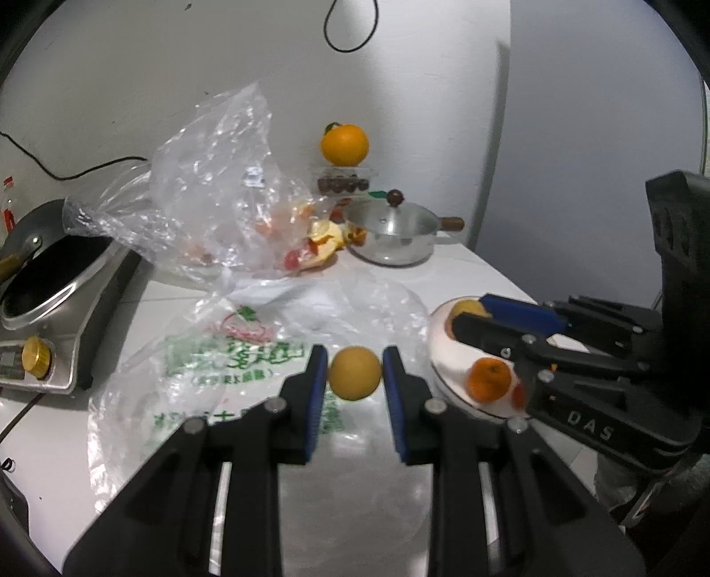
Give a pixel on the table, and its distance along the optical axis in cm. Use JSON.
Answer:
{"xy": [466, 266], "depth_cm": 45.6}

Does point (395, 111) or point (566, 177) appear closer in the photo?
point (566, 177)

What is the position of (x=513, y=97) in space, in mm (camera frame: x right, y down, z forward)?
(361, -427, 419)

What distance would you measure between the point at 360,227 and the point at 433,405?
0.35 m

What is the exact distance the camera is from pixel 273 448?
0.06 meters

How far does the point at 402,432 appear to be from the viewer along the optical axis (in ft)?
0.24

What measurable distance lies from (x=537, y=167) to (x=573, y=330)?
1.670ft

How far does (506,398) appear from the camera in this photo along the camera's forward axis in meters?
0.23

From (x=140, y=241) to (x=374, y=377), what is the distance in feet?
1.24

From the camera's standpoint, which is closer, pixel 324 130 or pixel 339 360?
pixel 339 360

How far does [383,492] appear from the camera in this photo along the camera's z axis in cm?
16.6

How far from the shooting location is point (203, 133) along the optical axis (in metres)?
0.24

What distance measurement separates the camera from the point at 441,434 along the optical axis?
66 mm

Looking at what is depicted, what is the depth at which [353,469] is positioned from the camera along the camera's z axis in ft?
0.60

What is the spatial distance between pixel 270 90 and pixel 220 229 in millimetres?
379

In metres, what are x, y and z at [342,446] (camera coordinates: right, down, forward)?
(-0.009, 0.133, 0.199)

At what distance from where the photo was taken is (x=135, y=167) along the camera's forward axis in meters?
0.33

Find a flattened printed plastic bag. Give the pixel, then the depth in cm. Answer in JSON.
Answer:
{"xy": [230, 355], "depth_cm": 26.4}

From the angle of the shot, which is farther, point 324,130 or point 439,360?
point 324,130
